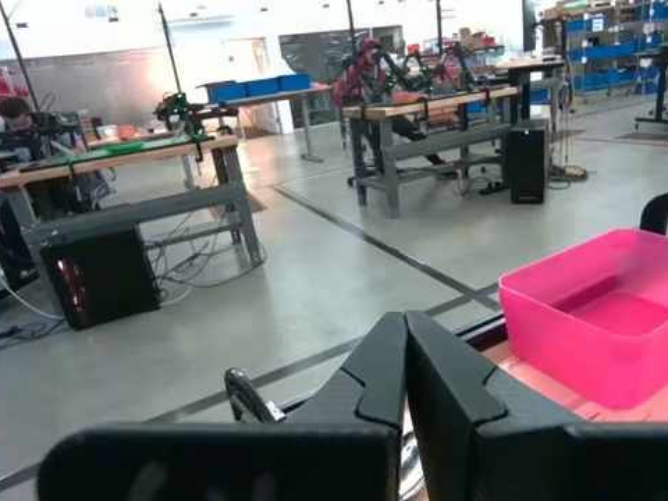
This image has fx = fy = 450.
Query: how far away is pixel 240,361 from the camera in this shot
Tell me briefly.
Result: About 2.04 meters from the camera.
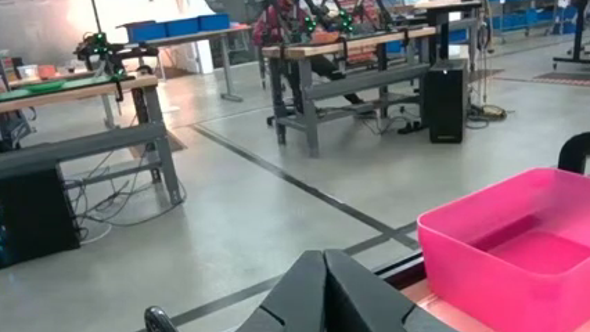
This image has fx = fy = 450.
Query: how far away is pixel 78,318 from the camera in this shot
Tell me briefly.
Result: About 1.89 meters from the camera.
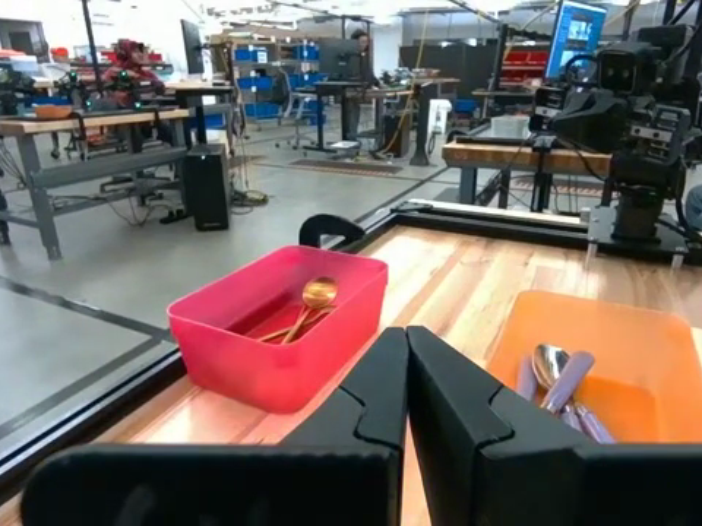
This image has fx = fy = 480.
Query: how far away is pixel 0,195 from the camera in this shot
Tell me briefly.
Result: About 3.35 meters from the camera.
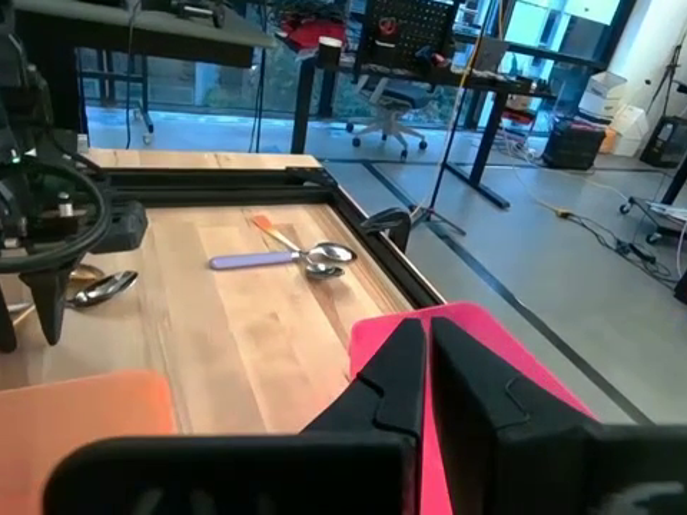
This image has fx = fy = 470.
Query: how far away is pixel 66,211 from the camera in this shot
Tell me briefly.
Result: About 0.33 meters from the camera.
